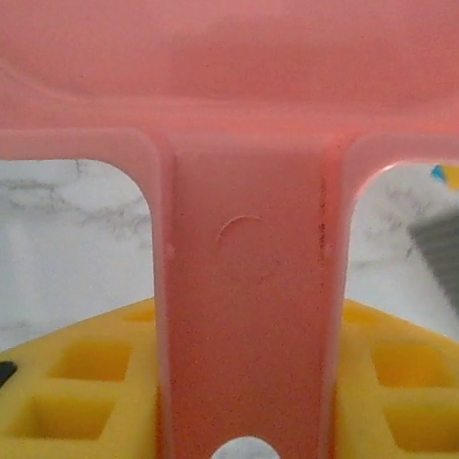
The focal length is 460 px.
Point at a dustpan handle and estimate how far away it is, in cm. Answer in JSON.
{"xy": [250, 216], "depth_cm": 5.8}
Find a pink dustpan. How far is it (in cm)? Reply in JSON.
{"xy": [250, 53], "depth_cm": 9.3}
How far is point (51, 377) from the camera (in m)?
0.061
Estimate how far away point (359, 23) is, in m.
0.092
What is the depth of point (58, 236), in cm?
34.0
